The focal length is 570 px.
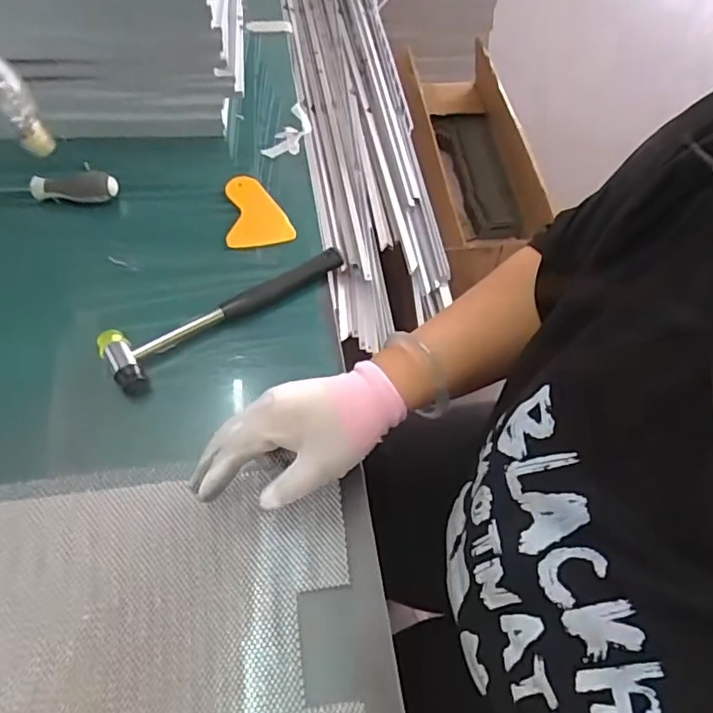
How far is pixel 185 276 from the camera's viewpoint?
87.5 cm

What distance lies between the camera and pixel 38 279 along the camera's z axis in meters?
0.79

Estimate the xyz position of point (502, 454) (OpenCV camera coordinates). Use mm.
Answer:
(83, 55, 318)

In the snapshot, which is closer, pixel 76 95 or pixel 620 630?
pixel 620 630

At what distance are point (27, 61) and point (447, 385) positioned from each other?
528mm

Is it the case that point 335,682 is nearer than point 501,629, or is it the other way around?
point 501,629

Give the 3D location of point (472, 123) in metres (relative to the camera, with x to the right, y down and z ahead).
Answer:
(0.257, -0.514, 1.250)

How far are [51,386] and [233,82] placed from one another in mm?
543

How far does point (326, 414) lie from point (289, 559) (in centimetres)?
12.0

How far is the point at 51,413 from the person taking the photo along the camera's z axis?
0.90 m

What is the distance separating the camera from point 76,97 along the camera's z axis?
61.3cm

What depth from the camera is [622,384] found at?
27.6cm

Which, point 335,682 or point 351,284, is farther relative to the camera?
point 351,284

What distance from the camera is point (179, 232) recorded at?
0.81 m

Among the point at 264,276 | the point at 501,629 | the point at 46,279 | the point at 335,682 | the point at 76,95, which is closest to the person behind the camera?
the point at 501,629

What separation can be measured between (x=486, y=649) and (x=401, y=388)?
0.19 metres

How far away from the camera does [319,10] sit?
110.3cm

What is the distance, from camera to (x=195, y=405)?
3.469 feet

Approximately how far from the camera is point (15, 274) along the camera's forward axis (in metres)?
0.77

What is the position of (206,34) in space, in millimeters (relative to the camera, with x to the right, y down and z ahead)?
(-150, -325, 575)

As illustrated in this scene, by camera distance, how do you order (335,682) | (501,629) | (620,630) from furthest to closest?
(335,682) > (501,629) > (620,630)

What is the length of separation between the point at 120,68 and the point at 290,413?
1.428 ft

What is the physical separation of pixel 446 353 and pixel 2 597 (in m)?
0.38
